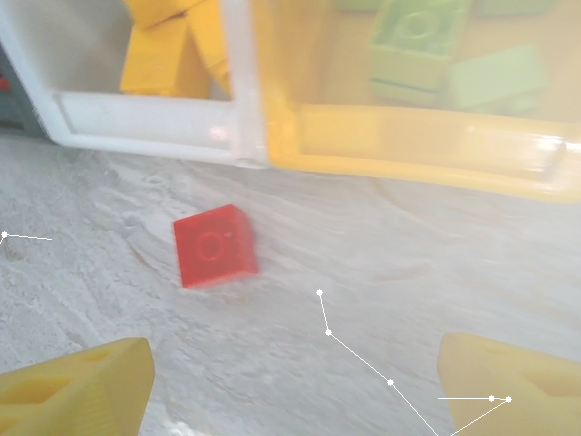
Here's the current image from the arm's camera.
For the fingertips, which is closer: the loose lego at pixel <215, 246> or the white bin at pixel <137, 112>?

My pick is the loose lego.

